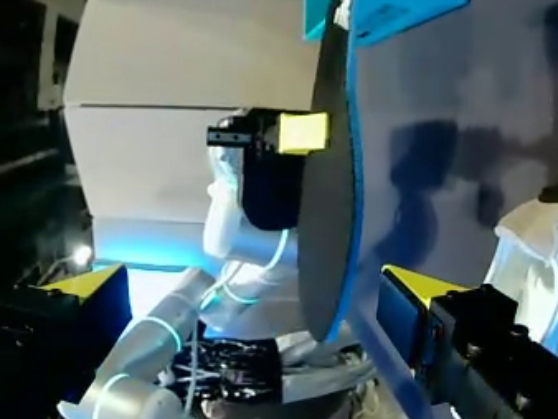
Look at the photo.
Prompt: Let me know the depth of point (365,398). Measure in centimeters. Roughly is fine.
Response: 234 centimeters

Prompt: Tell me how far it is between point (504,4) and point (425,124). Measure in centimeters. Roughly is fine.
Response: 23 centimeters

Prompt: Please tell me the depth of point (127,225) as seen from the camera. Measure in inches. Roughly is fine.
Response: 80 inches

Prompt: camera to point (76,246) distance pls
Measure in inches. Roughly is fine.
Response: 229 inches

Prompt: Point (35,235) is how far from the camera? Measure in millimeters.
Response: 4783 millimeters

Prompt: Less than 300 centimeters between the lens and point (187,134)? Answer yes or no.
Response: Yes

